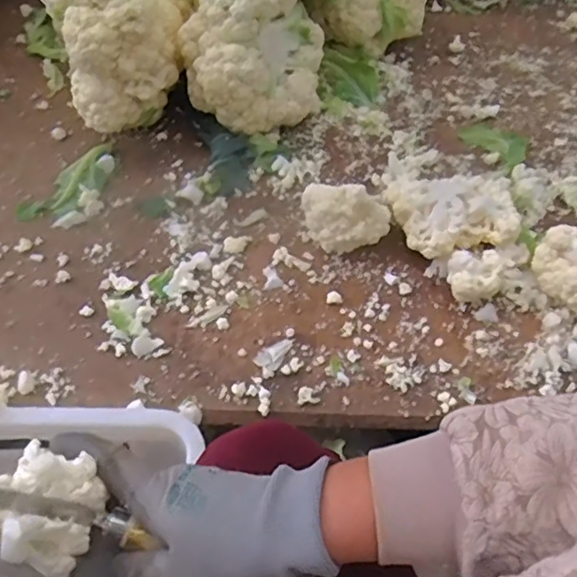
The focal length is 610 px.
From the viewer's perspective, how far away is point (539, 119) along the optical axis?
79.7 centimetres

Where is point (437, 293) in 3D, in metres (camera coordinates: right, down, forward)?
(0.154, 0.005, 0.624)

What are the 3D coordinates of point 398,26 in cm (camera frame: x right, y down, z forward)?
(14.6, -34.8, 78.9)

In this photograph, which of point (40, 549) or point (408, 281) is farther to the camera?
point (408, 281)

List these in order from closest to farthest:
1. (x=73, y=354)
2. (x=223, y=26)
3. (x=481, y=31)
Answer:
(x=73, y=354), (x=223, y=26), (x=481, y=31)

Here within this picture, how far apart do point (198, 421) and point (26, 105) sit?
18.60 inches

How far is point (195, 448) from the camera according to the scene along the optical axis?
506mm

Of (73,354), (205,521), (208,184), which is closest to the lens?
(205,521)

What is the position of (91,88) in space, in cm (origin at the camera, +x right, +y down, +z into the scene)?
(-20.9, -21.2, 64.5)

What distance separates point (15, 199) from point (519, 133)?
0.613m

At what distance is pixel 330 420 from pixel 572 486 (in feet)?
0.892

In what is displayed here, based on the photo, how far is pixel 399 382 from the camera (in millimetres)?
562

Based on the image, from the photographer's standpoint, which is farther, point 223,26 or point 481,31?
point 481,31

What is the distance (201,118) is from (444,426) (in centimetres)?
52.6

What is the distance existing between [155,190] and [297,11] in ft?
0.874

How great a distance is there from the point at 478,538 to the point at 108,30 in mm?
567

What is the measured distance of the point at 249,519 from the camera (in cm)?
31.4

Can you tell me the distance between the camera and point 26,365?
0.558 meters

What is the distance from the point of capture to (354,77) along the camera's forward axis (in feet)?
2.575

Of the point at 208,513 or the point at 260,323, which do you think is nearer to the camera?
the point at 208,513

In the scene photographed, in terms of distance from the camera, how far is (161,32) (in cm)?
64.2

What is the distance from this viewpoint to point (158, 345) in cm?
57.2

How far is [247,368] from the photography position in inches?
22.19
